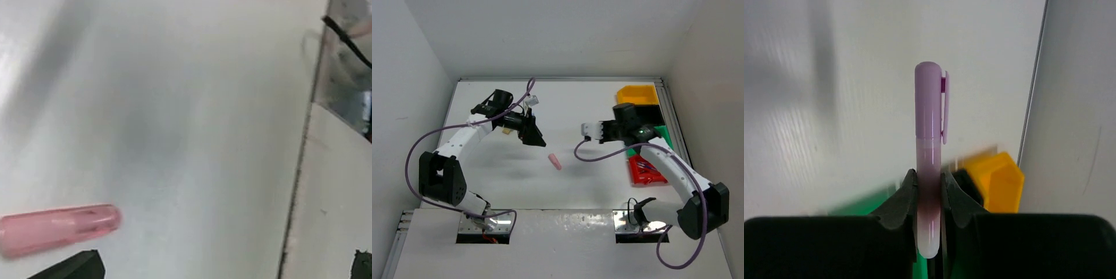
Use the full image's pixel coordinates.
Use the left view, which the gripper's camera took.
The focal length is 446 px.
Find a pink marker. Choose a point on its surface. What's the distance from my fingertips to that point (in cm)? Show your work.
Where the fingertips would meet: at (222, 262), depth ≈ 14.9 cm
Pink marker: at (57, 229), depth ≈ 30.6 cm
Forward = object depth - fingertip depth = 30.6 - 14.9 = 15.7 cm
Right of the fingertips ≈ -12.1 cm
Down from the fingertips ≈ -0.3 cm
Total distance = sqrt(forward^2 + right^2 + down^2) = sqrt(15.7^2 + (-12.1)^2 + (-0.3)^2) = 19.8 cm
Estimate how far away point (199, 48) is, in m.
0.423
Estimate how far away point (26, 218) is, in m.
0.296
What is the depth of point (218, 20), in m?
0.443
